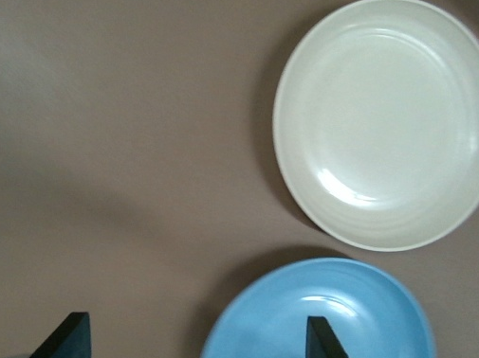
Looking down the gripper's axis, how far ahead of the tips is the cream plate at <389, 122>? 159 mm
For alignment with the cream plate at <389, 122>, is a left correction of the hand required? no
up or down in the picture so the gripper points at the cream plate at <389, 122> up
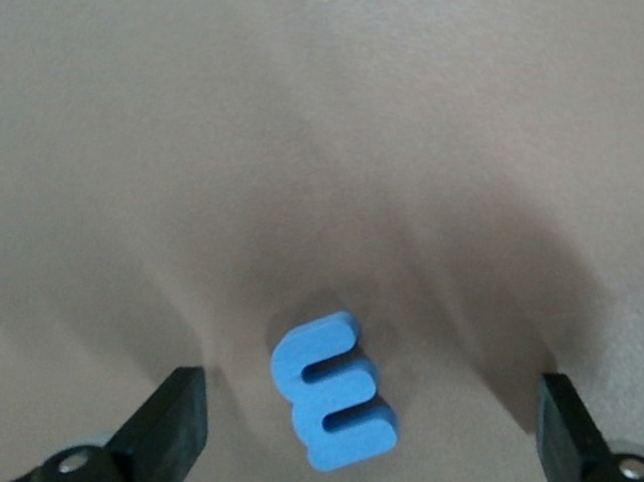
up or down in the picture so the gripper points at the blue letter up
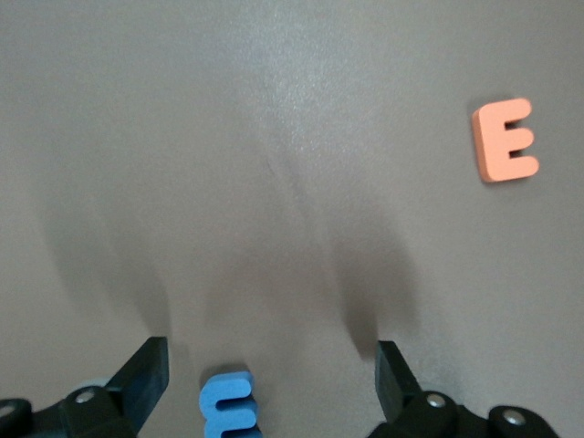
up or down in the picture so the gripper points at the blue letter down
